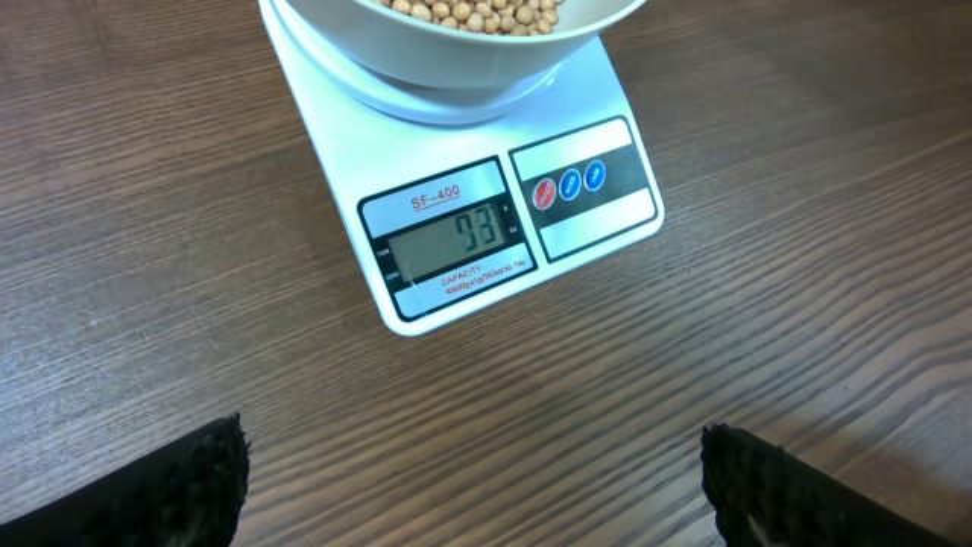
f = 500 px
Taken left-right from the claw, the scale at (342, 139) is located 6.0cm left.
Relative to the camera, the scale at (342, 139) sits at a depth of 20.5cm.
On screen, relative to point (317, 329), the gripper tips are lower.
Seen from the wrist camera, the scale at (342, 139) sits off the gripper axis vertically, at 3.3cm up.
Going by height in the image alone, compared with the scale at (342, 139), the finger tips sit lower.
